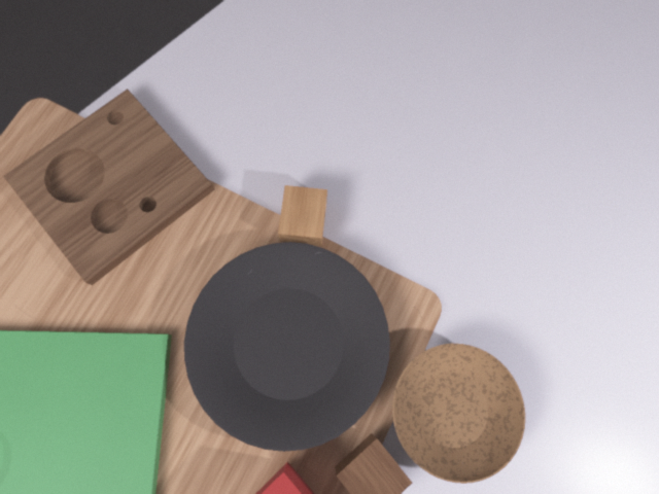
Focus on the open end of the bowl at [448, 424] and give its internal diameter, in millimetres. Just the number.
86
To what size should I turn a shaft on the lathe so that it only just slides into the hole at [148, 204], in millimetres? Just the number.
13
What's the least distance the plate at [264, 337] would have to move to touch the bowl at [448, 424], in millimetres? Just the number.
10
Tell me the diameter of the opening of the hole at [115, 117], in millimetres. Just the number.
13
